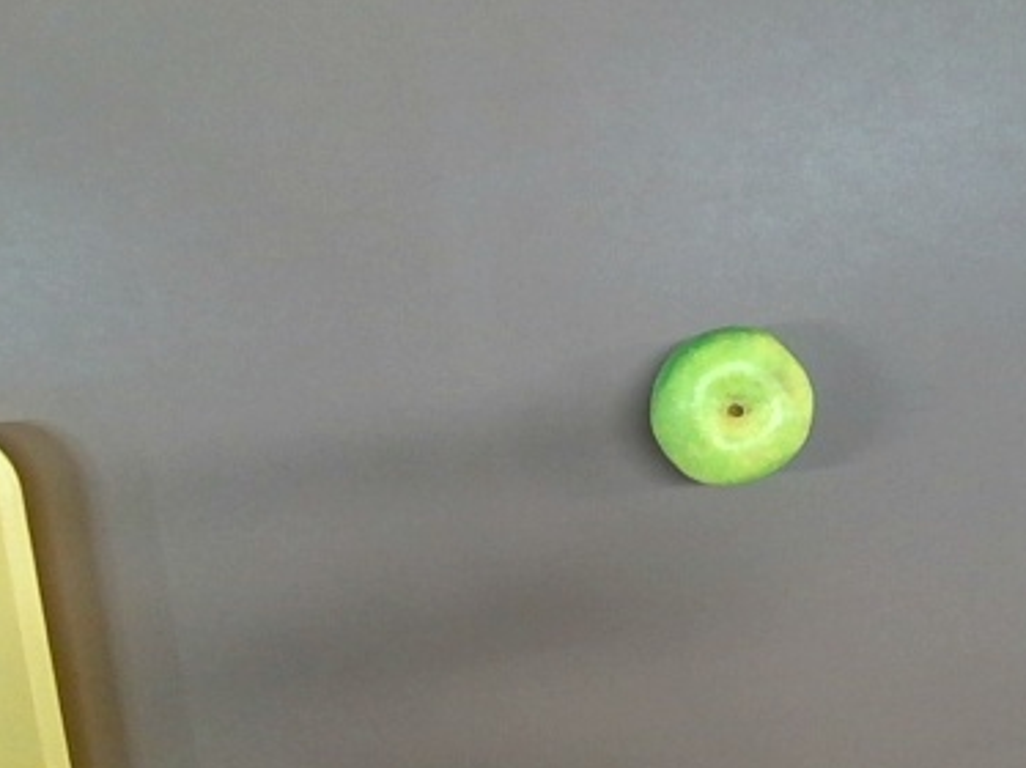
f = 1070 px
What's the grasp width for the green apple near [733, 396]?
Roughly 0.080 m.

